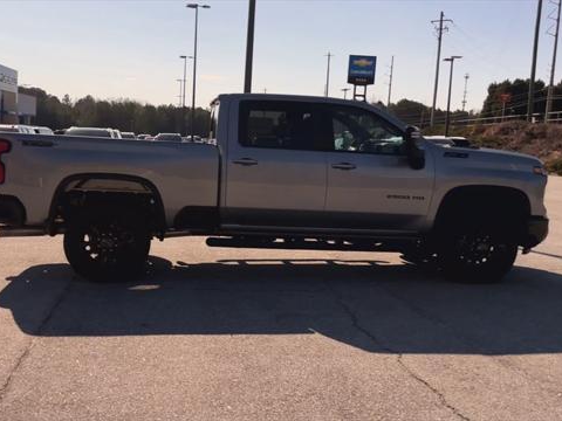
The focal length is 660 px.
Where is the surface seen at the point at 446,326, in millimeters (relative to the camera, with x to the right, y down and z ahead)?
(1562, 1100, 6263)

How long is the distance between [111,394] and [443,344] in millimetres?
2883

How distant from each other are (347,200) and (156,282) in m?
2.39

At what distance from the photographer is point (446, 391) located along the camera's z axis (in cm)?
467

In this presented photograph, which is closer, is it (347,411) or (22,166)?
(347,411)

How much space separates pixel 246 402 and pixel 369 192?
3.85 meters

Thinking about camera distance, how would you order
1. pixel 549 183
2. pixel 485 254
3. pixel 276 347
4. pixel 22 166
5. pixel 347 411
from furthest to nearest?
pixel 549 183 → pixel 485 254 → pixel 22 166 → pixel 276 347 → pixel 347 411

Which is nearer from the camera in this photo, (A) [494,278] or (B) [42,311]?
(B) [42,311]

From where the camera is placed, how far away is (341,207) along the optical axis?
299 inches

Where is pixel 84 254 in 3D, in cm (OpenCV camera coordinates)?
(-217, 49, 721)

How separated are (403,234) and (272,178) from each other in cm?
174

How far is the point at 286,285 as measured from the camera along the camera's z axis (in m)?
7.62

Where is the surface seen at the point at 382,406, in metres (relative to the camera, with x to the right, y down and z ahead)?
(0.66, 1.29, 4.34)

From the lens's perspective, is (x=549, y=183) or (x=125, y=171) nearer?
(x=125, y=171)

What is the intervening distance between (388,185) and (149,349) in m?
3.61

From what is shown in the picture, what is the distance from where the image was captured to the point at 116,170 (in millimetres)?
7004

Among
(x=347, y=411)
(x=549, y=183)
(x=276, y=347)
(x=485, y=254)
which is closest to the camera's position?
(x=347, y=411)

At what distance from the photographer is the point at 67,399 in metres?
4.21

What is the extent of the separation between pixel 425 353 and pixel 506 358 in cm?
66

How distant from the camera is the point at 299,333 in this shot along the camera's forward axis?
582 cm

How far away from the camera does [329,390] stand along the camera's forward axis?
15.0 ft

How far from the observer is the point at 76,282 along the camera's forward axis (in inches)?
289

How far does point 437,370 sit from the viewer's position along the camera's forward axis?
16.7 ft
